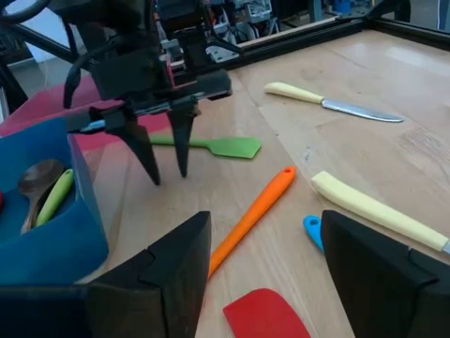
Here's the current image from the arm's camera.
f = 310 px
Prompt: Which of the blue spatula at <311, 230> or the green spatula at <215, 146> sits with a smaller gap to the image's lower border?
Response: The blue spatula

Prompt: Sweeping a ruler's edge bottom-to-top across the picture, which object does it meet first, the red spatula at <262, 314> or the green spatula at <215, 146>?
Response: The red spatula

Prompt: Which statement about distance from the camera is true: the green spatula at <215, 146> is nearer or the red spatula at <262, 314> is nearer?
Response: The red spatula is nearer

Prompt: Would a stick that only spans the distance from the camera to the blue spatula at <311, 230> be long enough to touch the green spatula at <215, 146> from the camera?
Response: No

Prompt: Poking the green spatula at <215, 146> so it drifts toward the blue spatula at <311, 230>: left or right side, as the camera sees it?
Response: Left

